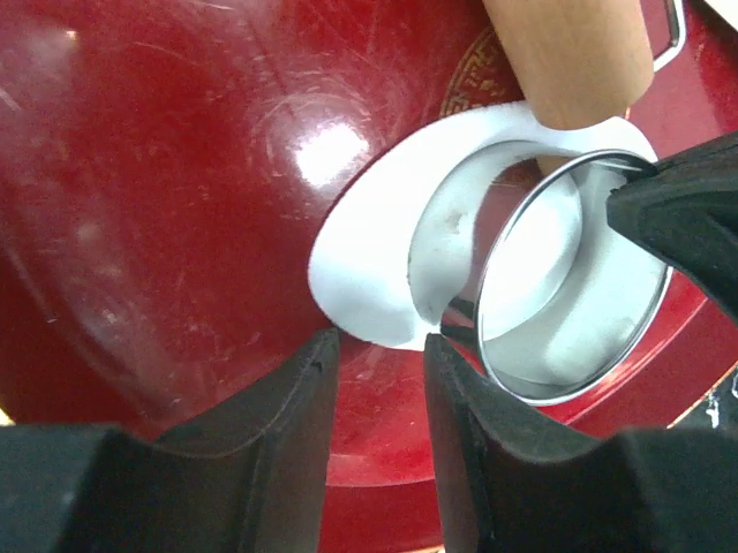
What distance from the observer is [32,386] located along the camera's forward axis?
11.1 centimetres

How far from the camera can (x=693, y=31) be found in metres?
0.152

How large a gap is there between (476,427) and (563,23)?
0.294ft

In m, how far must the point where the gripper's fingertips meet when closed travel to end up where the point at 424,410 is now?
0.050

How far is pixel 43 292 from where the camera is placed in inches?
4.56

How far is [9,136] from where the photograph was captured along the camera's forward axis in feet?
0.334

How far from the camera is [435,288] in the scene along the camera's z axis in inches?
5.59

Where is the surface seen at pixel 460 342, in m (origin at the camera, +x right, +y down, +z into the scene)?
(0.025, 0.018, 0.135)

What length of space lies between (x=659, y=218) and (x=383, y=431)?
0.115 meters

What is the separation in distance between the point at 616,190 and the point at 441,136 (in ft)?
0.164

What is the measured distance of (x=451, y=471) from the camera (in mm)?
88

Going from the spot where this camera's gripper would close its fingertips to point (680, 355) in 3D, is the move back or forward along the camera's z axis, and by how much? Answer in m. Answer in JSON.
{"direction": "forward", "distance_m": 0.068}

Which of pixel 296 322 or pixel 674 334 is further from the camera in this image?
pixel 674 334

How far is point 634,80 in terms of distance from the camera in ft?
0.385

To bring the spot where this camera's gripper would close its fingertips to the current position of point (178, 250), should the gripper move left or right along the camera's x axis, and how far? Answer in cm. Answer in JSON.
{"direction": "left", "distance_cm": 5.0}

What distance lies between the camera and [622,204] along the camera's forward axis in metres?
0.129

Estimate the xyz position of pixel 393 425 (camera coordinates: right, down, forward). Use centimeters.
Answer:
(0.9, 5.5, 18.3)

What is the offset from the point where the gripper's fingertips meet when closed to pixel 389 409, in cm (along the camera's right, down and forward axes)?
(0.5, 2.9, 2.9)

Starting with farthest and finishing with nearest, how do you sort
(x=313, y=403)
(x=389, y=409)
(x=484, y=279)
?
(x=389, y=409) → (x=484, y=279) → (x=313, y=403)

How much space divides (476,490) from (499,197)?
0.083 metres

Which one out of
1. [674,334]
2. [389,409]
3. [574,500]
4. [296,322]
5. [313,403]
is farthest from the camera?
[674,334]

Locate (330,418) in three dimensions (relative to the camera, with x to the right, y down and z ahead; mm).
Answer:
(-10, 38, 132)

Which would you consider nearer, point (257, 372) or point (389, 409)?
point (257, 372)

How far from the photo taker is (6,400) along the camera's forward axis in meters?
0.101

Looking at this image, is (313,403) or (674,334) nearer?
(313,403)

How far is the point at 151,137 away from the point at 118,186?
1.3cm

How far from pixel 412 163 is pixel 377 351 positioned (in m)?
0.063
